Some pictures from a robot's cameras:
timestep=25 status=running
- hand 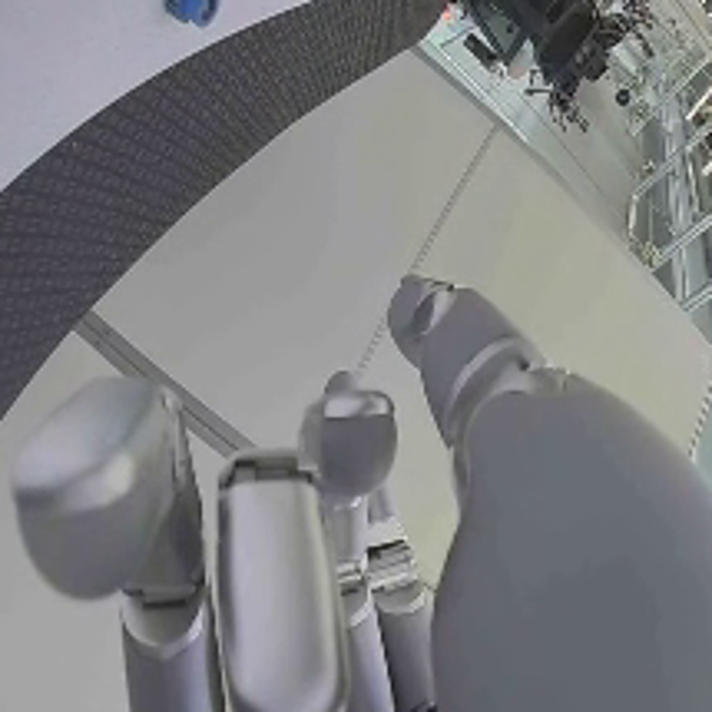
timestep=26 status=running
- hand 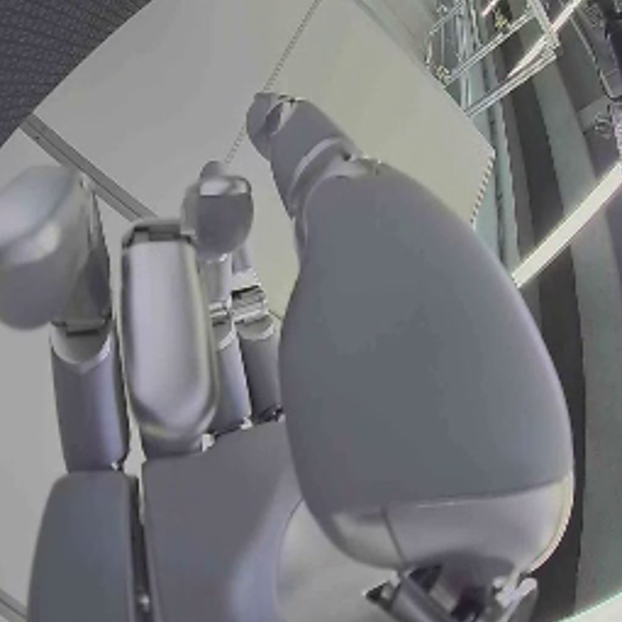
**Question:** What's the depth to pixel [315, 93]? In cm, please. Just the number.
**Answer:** 97.6

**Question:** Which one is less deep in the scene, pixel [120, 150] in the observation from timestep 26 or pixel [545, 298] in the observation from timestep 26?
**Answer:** pixel [120, 150] in the observation from timestep 26

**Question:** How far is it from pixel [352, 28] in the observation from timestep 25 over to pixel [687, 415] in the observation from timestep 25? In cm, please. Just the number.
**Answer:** 125.8

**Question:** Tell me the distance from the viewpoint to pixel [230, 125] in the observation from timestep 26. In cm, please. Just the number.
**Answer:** 93.0

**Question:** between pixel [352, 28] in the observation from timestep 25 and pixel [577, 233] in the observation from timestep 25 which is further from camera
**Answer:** pixel [577, 233] in the observation from timestep 25

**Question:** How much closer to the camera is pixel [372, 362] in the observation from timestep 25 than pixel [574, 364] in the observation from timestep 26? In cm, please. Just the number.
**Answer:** 71.2

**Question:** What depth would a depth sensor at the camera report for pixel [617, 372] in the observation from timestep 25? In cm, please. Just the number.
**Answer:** 107.2

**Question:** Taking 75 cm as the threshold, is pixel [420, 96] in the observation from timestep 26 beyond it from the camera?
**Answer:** Yes

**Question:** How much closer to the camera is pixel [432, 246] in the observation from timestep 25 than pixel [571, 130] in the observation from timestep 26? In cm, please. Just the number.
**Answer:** 83.3

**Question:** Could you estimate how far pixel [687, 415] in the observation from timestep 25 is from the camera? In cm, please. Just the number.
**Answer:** 107.4

